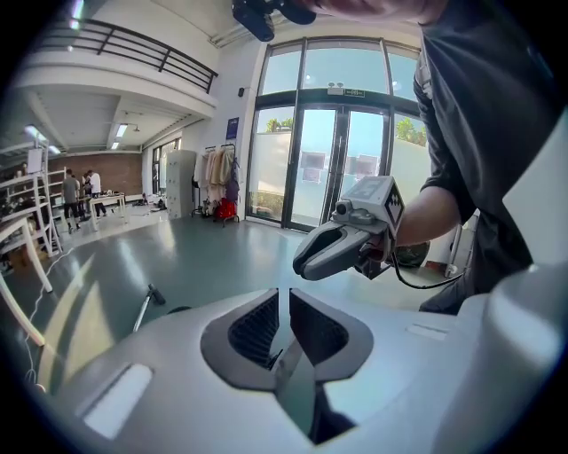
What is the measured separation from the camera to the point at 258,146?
8.068 feet

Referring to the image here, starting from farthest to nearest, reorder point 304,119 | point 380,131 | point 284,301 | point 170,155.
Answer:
point 170,155
point 304,119
point 380,131
point 284,301

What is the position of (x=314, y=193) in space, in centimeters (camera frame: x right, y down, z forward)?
(53.2, -52.6, 228.2)

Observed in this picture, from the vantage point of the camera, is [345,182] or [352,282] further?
[345,182]

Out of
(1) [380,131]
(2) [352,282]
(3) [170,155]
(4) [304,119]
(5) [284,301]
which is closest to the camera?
(5) [284,301]

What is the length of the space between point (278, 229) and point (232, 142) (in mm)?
1934

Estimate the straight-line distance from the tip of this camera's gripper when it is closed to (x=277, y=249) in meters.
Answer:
1.708

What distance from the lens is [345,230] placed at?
7.82 inches

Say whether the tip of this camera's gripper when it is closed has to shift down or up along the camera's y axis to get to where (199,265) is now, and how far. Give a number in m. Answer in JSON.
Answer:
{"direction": "down", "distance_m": 0.396}

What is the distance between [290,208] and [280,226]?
0.393m

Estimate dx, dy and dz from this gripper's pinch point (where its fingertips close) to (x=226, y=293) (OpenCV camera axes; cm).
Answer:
(-49.5, 53.7, 90.0)

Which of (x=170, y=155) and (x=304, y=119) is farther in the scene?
(x=170, y=155)

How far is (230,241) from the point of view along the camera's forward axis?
1849mm

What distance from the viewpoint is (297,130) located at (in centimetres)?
209.7

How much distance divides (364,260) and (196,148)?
3835 millimetres

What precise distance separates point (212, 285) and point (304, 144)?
242.8 centimetres

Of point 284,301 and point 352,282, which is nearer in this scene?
point 284,301

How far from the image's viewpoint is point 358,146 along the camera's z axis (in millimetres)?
1817

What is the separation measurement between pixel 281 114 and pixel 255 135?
67.1cm

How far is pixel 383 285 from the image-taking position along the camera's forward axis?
3.912ft

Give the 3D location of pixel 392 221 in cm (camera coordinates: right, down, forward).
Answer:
(15.8, -0.4, 16.4)

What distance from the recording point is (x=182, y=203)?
2677 mm

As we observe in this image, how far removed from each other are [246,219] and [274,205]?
727 mm

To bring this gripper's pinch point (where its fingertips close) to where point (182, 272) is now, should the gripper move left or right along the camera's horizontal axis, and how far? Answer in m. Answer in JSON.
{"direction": "left", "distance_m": 1.025}

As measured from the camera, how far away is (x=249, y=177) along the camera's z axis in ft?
8.789

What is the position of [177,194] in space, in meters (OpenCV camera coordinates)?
(-2.485, -0.681, 2.617)

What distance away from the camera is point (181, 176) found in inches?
99.10
